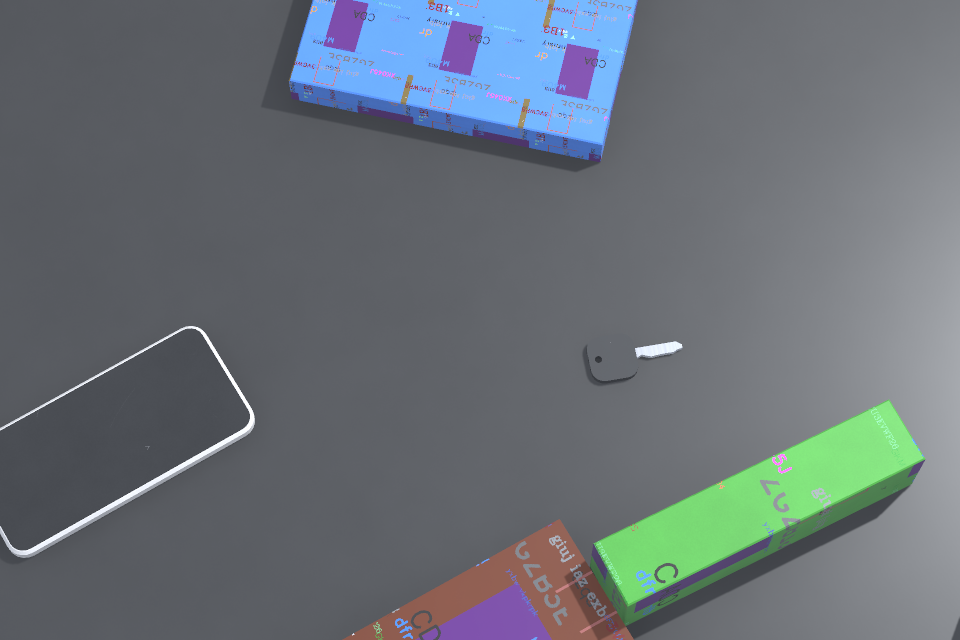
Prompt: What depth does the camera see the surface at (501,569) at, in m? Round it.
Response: About 1.2 meters.

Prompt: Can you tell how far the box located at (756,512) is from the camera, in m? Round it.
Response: About 1.2 meters.

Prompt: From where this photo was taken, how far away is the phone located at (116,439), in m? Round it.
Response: About 1.2 meters.

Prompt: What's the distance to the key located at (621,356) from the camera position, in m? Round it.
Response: About 1.2 meters.

